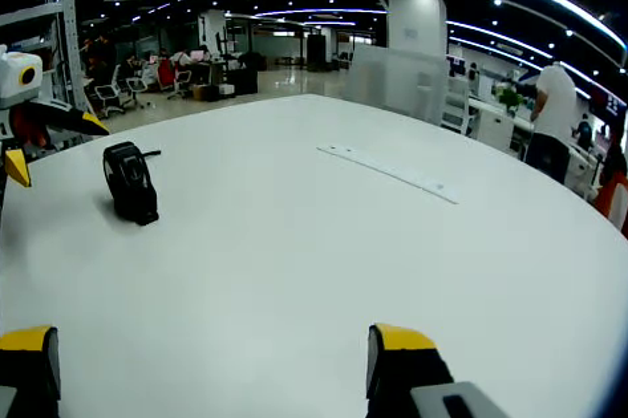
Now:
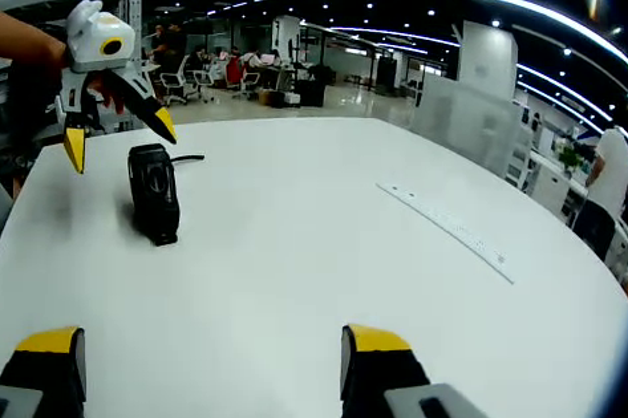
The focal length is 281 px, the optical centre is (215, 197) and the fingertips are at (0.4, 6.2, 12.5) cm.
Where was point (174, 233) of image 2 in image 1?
[156, 212]
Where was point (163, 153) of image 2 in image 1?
[134, 147]
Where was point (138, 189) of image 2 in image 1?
[118, 181]
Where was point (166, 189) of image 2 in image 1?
[142, 176]
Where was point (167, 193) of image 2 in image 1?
[144, 180]
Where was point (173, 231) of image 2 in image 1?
[154, 210]
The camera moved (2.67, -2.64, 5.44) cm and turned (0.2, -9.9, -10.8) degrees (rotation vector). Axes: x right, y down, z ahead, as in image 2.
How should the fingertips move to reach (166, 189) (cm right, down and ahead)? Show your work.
Same point in image 1: (142, 176)
Lens distortion: small
Without the rotation = (142, 176) rotated by (-0.2, 9.9, 10.8) degrees = (197, 169)
Disparity in x = 197 - 166 = 31 px
Pixels from centre = 197 - 215 = -18 px
Depth = (focal length · move right - pixels from centre · move ahead) / disparity = (281 · 2.67 - (-18) · 5.44) / 31 = (750.27 - (-97.92)) / 31 = 848.19 / 31 = 27.4 cm
Right of the camera = (x - centre x) · depth / focal length = (166 - 215) · 27.4 / 281 = -4.8 cm
Down from the camera = (y - centre y) · depth / focal length = (189 - 197) · 27.4 / 281 = -0.8 cm
Offset = (right, down, depth) - fingertips = (-4.8, -0.8, 27.4) - (0.4, 6.2, 12.5) = (-5.2, -7.0, 14.9) cm
Is that point where the fingertips would close? no
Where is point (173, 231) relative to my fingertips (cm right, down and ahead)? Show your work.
Same point in image 1: (154, 210)
Lens distortion: small
Without the rotation = (154, 210) rotated by (-0.2, 9.9, 10.8) degrees = (202, 204)
Disparity in x = 202 - 173 = 29 px
Pixels from centre = 202 - 215 = -13 px
Depth = (focal length · move right - pixels from centre · move ahead) / disparity = (281 · 2.67 - (-13) · 5.44) / 29 = (750.27 - (-70.72)) / 29 = 820.99 / 29 = 28.3 cm
Right of the camera = (x - centre x) · depth / focal length = (173 - 215) · 28.3 / 281 = -4.2 cm
Down from the camera = (y - centre y) · depth / focal length = (231 - 197) · 28.3 / 281 = 3.4 cm
Offset = (right, down, depth) - fingertips = (-4.2, 3.4, 28.3) - (0.4, 6.2, 12.5) = (-4.6, -2.8, 15.8) cm
Is that point where the fingertips would close? no
